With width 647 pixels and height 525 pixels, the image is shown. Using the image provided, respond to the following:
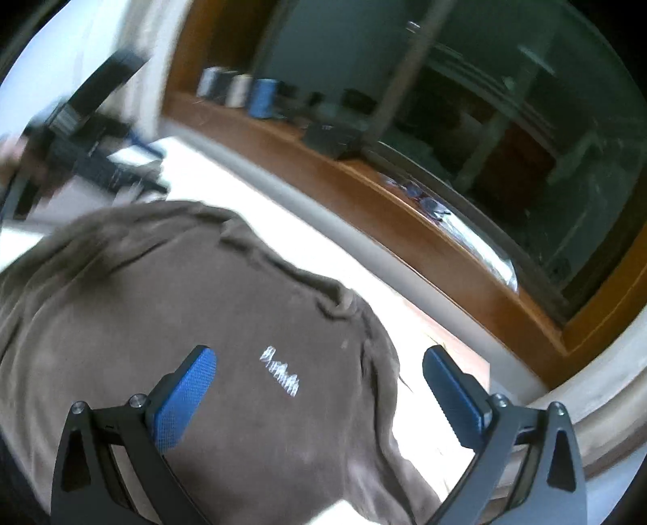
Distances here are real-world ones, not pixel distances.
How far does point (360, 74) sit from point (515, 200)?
0.48 meters

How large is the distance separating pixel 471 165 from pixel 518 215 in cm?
16.3

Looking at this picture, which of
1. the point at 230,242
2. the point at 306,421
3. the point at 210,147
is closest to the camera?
the point at 306,421

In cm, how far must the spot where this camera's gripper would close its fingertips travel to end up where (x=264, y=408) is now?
25.3

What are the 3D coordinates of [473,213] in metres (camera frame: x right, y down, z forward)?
(0.358, -0.140, 0.493)

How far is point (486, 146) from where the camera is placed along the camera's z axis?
41.0cm

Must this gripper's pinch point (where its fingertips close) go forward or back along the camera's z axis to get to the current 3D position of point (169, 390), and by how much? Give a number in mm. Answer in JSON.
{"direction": "back", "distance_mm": 58}

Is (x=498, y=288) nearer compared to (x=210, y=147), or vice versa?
(x=498, y=288)

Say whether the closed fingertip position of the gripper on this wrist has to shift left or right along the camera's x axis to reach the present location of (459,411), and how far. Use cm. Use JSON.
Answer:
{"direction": "right", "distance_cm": 5.0}

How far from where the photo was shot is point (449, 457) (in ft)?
0.95

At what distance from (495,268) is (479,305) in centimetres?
9.1

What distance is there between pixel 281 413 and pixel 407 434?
19.4 cm

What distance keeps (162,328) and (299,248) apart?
1.023 ft

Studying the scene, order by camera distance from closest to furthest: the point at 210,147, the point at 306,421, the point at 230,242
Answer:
1. the point at 306,421
2. the point at 230,242
3. the point at 210,147

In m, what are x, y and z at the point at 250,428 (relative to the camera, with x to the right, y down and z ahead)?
(-0.096, 0.213, 0.283)

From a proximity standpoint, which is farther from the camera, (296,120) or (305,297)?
(296,120)

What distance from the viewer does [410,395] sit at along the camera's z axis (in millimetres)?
362

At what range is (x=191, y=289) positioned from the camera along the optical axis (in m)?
0.38

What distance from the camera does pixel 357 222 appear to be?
554mm

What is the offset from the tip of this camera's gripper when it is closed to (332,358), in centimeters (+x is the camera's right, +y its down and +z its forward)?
(1.7, 9.5, 24.2)

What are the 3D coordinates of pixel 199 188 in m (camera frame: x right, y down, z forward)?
(-0.306, -0.214, 0.552)

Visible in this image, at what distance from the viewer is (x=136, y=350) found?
0.942ft

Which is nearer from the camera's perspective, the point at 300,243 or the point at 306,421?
the point at 306,421

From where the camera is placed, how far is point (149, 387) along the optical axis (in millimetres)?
262

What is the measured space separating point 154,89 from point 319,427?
3.778 feet

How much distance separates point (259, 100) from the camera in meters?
0.56

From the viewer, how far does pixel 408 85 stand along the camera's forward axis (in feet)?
1.40
